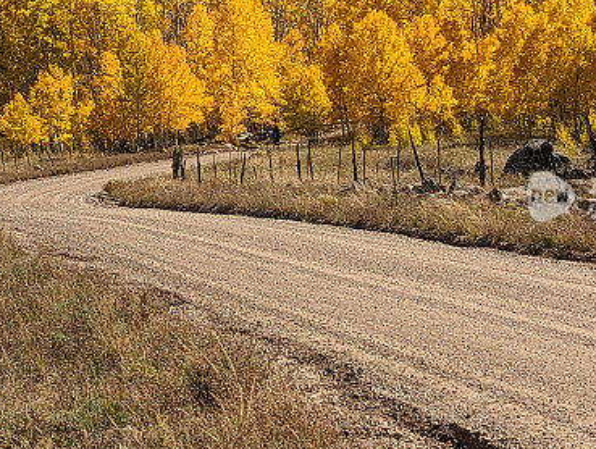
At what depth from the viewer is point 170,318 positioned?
37.2 feet

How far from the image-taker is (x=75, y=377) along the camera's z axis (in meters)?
8.91

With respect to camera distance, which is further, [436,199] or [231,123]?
[231,123]

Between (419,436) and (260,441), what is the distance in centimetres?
156

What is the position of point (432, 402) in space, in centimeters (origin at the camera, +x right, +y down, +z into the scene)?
(137, 184, 821)

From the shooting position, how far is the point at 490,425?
25.0 ft

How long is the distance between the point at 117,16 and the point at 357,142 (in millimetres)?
23343

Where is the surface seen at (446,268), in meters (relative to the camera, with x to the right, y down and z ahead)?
(2.68, 0.79, 14.38)

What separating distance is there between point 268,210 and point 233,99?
32.9 meters

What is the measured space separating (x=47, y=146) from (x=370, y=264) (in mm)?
45060

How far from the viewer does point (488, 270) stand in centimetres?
1408

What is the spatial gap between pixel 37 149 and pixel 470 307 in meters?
52.1

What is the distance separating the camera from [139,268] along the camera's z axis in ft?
50.7

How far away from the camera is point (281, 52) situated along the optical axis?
64827mm

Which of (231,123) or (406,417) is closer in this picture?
(406,417)

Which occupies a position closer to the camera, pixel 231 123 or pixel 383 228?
pixel 383 228

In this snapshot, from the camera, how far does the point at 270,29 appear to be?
69327mm

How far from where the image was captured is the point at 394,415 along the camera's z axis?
8034 mm

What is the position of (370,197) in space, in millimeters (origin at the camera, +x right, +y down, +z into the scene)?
(2018, -771, 22084)

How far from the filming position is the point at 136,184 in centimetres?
3258

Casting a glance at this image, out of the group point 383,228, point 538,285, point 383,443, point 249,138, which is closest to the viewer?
point 383,443

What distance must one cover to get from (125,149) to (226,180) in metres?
28.0

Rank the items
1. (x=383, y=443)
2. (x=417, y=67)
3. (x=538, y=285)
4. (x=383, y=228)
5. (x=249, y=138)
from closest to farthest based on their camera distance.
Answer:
(x=383, y=443) < (x=538, y=285) < (x=383, y=228) < (x=417, y=67) < (x=249, y=138)
